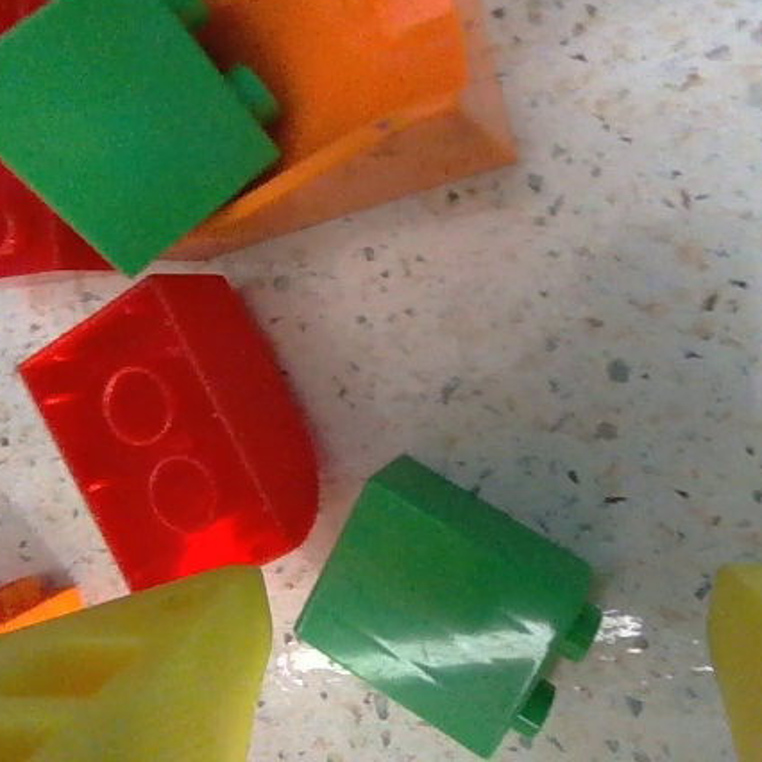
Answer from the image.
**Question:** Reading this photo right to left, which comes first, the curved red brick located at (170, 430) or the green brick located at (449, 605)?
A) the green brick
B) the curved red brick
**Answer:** A) the green brick

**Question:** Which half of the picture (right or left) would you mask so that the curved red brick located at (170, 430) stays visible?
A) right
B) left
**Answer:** A) right

